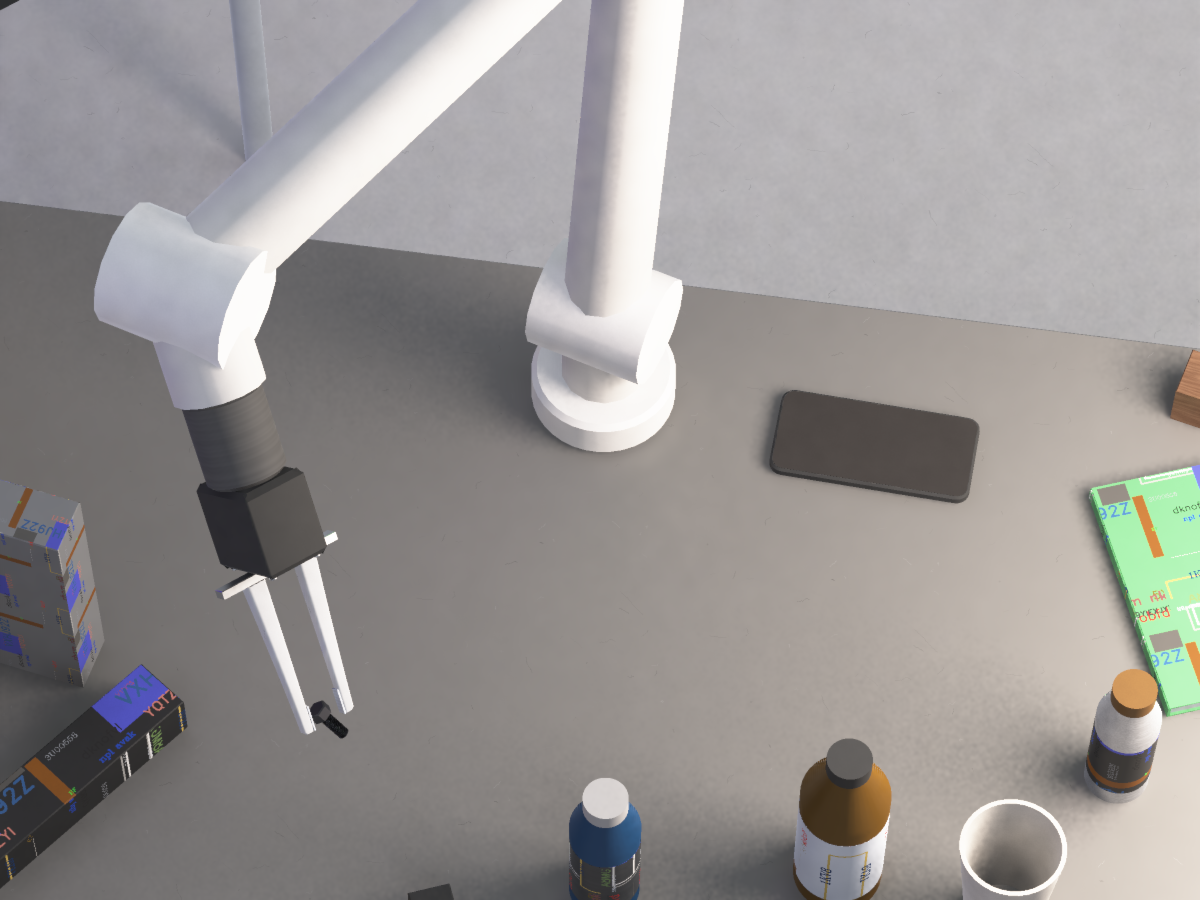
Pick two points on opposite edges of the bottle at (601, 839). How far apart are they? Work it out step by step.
Actual span ≈ 4.6 cm
Edge pixels: (569, 839), (640, 839)
Span in pixels = 640 - 569 = 71 px
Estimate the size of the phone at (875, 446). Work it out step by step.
Actual span ≈ 14.3 cm
Edge pixels: (775, 430), (974, 462)
Span in pixels = √((974 - 775)² + (462 - 430)²) = 202 px
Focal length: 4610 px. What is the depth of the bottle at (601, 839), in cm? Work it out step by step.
Depth = focal length · actual span / span in pixels = 4610 · 4.6 / 71 = 298.7 cm
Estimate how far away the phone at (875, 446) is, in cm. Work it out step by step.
Depth = focal length · actual span / span in pixels = 4610 · 14.3 / 202 = 326.4 cm
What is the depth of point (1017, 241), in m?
4.345
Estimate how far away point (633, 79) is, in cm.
299.0
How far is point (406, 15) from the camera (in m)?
2.835
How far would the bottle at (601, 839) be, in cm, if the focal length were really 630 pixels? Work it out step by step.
Depth = focal length · actual span / span in pixels = 630 · 4.6 / 71 = 40.8 cm
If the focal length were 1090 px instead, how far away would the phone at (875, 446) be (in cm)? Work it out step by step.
Depth = focal length · actual span / span in pixels = 1090 · 14.3 / 202 = 77.2 cm
